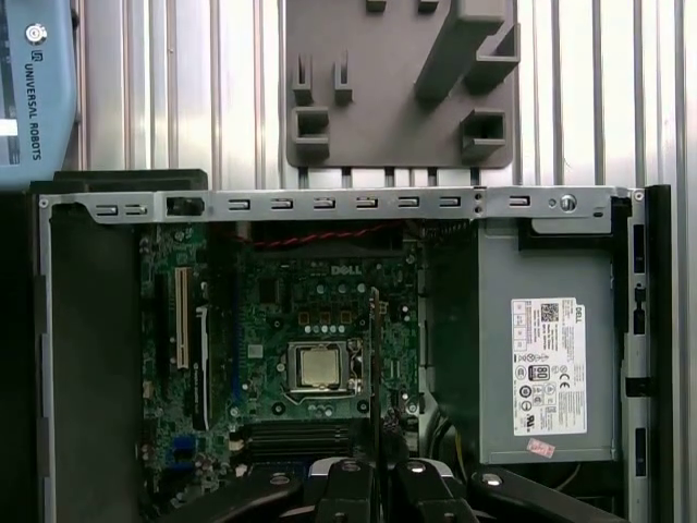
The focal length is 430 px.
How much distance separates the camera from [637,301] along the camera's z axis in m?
0.234

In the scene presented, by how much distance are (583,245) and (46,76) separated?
1.377ft

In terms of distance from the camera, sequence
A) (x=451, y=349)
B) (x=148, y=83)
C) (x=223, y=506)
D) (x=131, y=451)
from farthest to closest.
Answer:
(x=148, y=83), (x=131, y=451), (x=451, y=349), (x=223, y=506)

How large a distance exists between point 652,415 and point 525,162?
0.241m

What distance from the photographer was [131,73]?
38.7cm

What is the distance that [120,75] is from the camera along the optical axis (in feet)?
1.269

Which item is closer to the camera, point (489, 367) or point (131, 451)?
point (489, 367)

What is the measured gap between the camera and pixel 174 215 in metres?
0.223

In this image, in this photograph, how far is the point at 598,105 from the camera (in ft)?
1.307

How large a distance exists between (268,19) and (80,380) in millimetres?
336

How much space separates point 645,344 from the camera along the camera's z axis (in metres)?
0.234

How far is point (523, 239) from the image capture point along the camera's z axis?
237mm

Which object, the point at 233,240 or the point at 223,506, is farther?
the point at 233,240

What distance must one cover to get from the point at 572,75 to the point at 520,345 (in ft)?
0.965

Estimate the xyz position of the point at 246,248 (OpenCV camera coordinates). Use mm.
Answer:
(-88, -16, 379)

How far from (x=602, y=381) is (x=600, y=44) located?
32.9 cm

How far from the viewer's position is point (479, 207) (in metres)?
0.228

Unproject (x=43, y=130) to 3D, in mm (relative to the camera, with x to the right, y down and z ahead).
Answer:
(-251, -113, 352)

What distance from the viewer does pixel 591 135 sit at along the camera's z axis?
0.398 m

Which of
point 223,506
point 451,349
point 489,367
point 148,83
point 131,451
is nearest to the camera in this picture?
point 223,506

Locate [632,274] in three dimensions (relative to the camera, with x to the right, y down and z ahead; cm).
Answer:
(15.6, 0.4, 23.4)

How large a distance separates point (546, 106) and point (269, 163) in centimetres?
26.1

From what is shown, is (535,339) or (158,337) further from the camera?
(158,337)
